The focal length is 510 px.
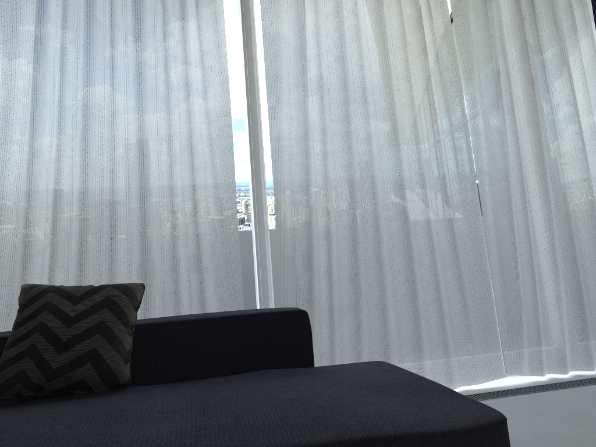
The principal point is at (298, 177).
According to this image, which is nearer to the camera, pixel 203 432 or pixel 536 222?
pixel 203 432

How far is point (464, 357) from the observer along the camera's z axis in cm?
259

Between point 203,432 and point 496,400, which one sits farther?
point 496,400

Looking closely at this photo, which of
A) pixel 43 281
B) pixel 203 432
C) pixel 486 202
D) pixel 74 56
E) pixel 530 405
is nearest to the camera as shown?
pixel 203 432

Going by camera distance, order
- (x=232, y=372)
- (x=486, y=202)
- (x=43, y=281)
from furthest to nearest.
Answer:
1. (x=486, y=202)
2. (x=43, y=281)
3. (x=232, y=372)

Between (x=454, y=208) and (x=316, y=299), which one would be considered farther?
(x=454, y=208)

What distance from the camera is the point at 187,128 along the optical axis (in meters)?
2.56

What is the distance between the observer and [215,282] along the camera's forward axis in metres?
2.49

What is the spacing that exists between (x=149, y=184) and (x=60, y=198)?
407 mm

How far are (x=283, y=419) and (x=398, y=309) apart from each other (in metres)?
1.57

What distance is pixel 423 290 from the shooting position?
2.64 metres

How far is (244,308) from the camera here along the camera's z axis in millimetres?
2574

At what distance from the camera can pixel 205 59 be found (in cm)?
267

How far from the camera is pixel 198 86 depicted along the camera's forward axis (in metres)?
2.67

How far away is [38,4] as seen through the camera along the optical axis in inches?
98.9

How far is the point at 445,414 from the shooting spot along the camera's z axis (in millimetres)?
1150

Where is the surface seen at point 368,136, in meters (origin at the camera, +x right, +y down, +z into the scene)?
(0.37, -0.22, 2.70)

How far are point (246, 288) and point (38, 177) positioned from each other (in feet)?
3.67

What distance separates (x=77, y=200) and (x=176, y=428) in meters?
1.60

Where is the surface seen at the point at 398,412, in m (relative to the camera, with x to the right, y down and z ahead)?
(0.23, 0.53, 1.16)

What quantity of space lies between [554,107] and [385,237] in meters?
1.33

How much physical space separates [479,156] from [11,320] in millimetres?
2441

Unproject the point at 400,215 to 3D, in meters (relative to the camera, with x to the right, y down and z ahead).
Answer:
(0.53, 0.19, 2.63)
